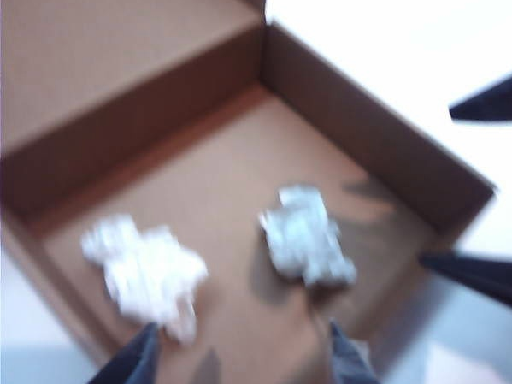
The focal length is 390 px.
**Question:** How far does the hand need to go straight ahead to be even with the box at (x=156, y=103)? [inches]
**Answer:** Roughly 6.6 inches ahead of the tips.

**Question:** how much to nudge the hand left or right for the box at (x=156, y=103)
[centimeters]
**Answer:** My estimate is 6.9 centimeters left.

